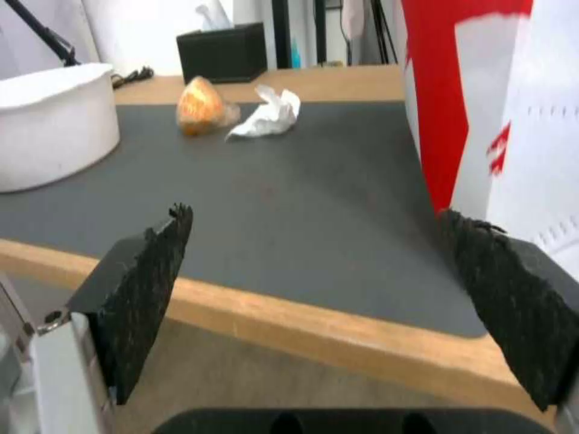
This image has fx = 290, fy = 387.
Of the surface at (446, 79) and the surface at (393, 167), the lower depth value goes to the surface at (446, 79).
Comparing how far the surface at (483, 206) and the surface at (188, 351) are from the camera, the nearer is the surface at (483, 206).
The surface at (230, 226) sits 289mm from the camera.
From the camera's viewpoint, the farther of the surface at (170, 232) and the surface at (273, 371) is the surface at (273, 371).
A string stretched from the surface at (170, 232) to the surface at (273, 371) would measure 1038mm.
